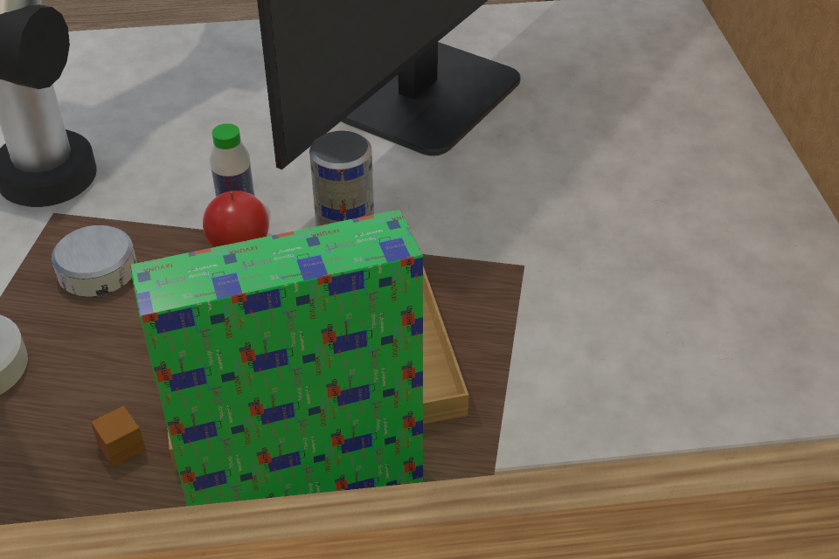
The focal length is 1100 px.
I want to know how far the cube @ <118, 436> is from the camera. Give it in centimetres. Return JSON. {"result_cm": 99.7}
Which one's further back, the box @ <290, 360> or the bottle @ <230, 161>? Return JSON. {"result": "bottle"}
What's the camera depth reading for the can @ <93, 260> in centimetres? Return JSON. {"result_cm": 116.5}
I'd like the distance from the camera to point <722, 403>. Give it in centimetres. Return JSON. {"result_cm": 106.7}
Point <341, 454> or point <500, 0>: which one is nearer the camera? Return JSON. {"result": "point <341, 454>"}
